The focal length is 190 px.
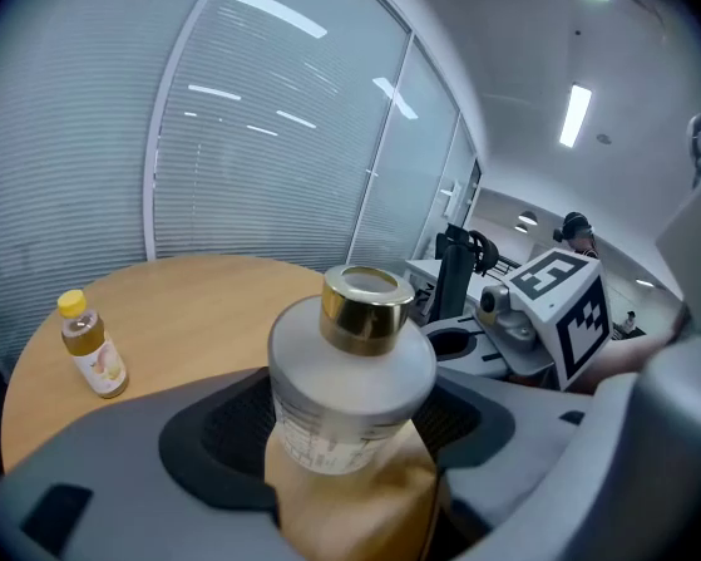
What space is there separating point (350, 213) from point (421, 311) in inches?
71.53

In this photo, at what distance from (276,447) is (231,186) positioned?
0.811 m

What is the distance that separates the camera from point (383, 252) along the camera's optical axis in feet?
5.254

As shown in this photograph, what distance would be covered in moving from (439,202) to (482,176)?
1.966m

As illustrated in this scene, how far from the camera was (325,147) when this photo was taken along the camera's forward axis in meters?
0.797

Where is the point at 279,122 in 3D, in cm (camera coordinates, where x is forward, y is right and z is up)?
(60.0, -28.3, 64.0)

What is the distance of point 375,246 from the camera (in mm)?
1475

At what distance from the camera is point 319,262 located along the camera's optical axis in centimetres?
114.8

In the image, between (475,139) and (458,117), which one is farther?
(475,139)

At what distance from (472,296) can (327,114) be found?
1285mm

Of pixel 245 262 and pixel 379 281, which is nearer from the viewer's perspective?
pixel 379 281

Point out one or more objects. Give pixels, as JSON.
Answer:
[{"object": "yellow-capped bottle", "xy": [90, 348]}]

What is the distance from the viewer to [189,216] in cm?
55.6

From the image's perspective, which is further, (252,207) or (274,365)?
(252,207)

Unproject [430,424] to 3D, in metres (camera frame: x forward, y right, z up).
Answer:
(0.068, 0.035, -0.063)

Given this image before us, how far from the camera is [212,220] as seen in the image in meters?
0.625

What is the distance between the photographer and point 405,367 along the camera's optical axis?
0.062 m

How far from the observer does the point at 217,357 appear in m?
0.304
